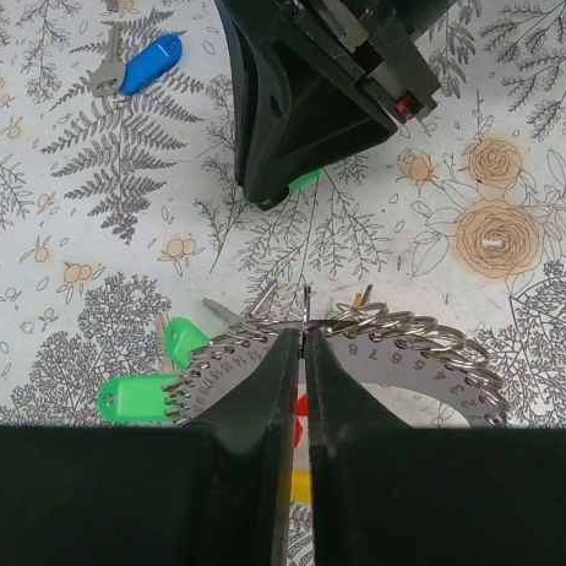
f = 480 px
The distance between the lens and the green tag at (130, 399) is 0.231 m.
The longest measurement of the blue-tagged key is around 0.045 m.
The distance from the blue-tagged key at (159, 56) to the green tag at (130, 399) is 0.200 m.
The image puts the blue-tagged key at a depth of 0.285 m.
